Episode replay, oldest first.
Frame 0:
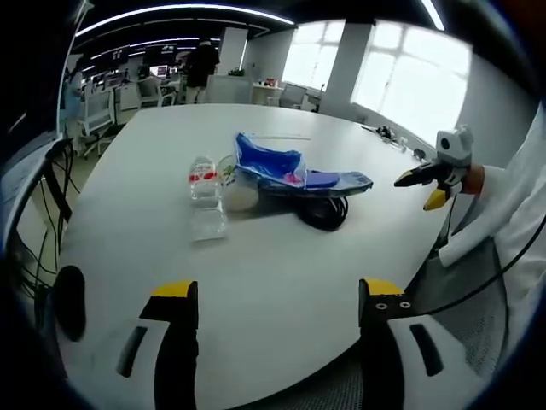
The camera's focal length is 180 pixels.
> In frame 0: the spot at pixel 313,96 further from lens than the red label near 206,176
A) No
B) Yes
B) Yes
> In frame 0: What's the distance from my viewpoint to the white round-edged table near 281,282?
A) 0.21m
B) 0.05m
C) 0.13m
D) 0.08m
A) 0.21m
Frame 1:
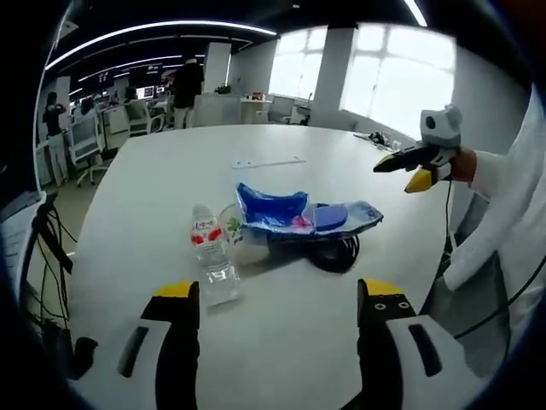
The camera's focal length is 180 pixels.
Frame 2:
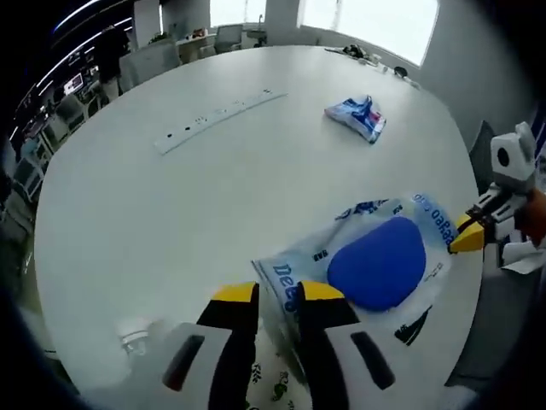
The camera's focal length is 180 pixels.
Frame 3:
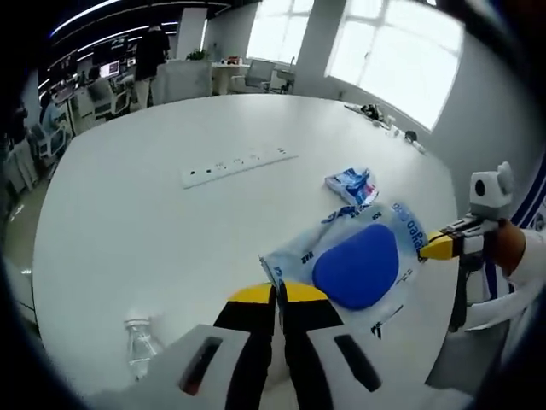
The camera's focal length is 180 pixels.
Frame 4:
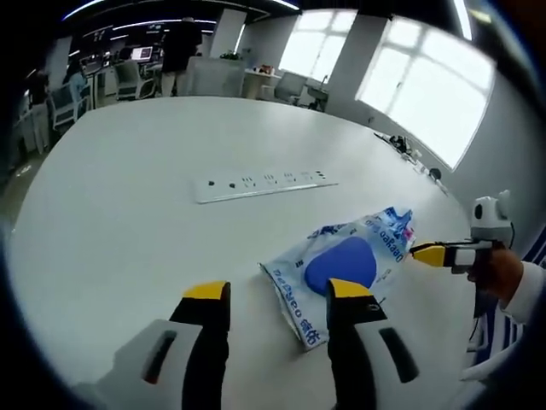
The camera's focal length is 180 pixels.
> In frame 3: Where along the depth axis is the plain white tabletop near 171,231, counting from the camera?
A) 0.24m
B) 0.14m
A) 0.24m
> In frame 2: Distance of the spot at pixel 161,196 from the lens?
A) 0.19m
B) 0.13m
A) 0.19m
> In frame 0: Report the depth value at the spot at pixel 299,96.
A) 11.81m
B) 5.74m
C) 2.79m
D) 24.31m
C) 2.79m
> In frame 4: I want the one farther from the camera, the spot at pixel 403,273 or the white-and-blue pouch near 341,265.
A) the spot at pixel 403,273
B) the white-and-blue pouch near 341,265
A) the spot at pixel 403,273
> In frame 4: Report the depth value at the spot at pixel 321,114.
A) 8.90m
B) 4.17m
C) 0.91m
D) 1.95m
C) 0.91m
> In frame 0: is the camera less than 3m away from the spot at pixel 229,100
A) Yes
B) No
A) Yes
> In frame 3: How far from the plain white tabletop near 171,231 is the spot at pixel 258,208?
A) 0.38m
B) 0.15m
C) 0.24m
B) 0.15m
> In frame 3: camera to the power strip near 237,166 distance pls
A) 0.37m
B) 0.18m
A) 0.37m
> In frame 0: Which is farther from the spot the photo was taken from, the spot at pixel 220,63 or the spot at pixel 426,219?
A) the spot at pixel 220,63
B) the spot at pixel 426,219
A) the spot at pixel 220,63
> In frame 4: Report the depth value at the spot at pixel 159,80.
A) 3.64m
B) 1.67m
B) 1.67m
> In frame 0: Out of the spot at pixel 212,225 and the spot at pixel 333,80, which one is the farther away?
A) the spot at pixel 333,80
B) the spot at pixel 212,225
A) the spot at pixel 333,80
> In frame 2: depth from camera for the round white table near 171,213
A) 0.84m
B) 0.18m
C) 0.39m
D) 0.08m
B) 0.18m
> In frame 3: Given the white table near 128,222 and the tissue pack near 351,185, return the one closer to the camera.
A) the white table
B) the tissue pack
A) the white table
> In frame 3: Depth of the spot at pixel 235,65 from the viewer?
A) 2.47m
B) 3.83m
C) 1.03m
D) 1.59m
A) 2.47m
